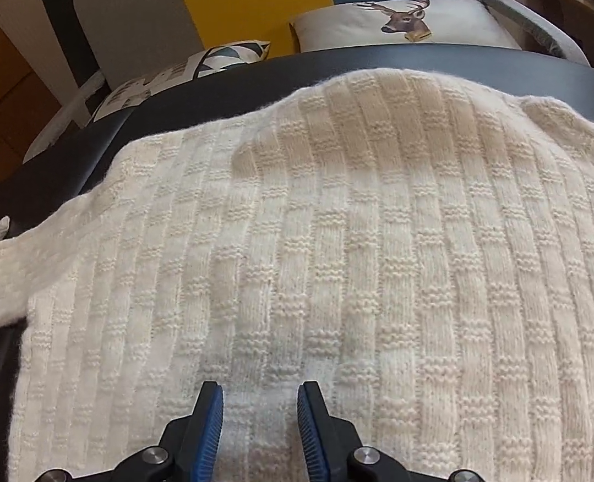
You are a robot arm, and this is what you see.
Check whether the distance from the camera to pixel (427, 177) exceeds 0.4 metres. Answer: No
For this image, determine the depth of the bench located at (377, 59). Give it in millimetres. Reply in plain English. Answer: The distance from the camera to the bench located at (377, 59) is 346 millimetres.
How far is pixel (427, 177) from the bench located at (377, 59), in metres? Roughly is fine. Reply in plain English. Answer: The distance from pixel (427, 177) to the bench located at (377, 59) is 0.23 metres.
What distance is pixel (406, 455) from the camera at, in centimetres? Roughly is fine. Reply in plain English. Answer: From where the picture was taken, pixel (406, 455) is about 11 centimetres away.
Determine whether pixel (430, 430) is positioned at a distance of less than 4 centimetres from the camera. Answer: No
